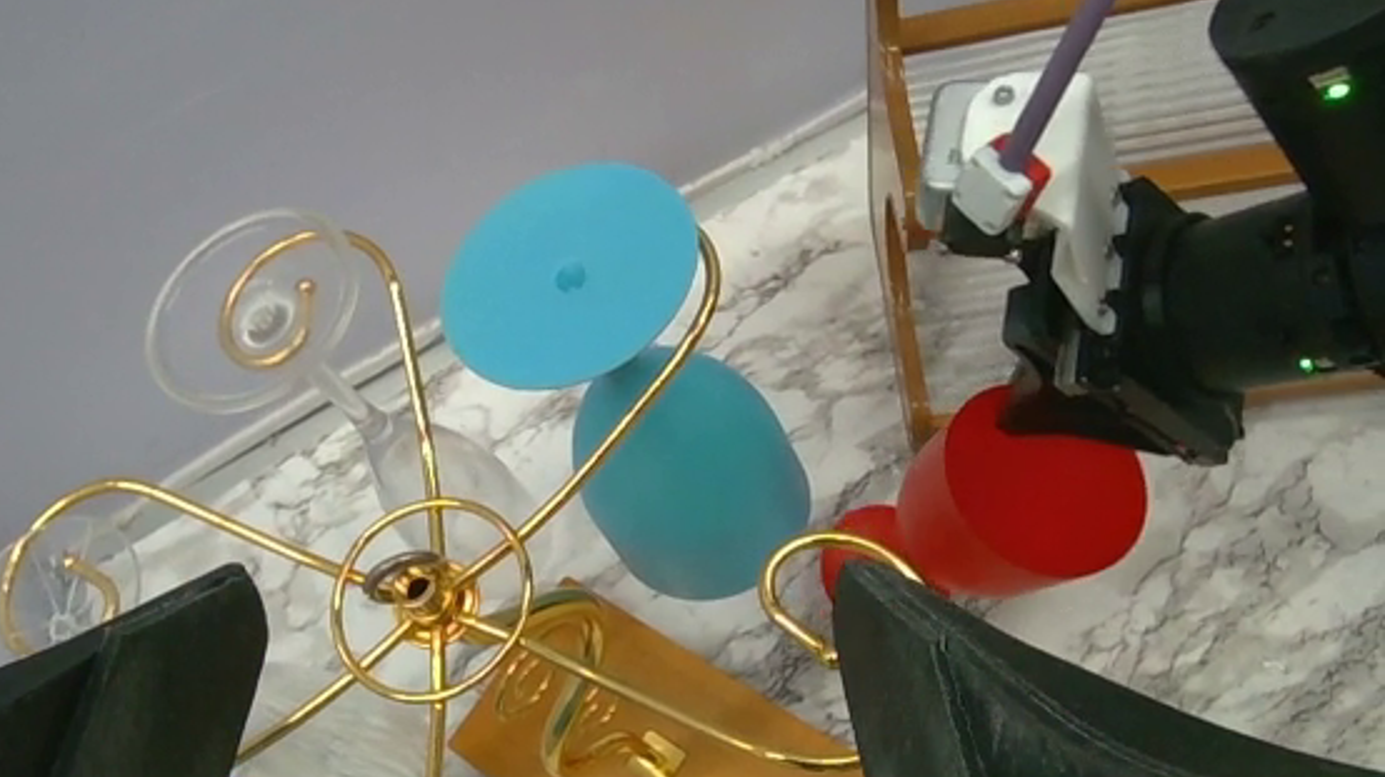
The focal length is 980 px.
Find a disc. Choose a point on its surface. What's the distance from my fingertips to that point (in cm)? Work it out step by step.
Where the fingertips would meet: pixel (546, 584), depth ≈ 14.9 cm
Disc: pixel (571, 276), depth ≈ 27.0 cm
Ahead = object depth − fingertip depth = 27.0 − 14.9 = 12.1 cm
Right of the fingertips ≈ 0.1 cm
Down from the fingertips ≈ -7.0 cm
Straight-line distance = √(ahead² + right² + down²) = √(12.1² + 0.1² + (-7.0)²) = 14.0 cm
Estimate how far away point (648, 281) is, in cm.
26.1
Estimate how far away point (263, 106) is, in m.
0.543
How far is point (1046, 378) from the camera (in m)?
0.337
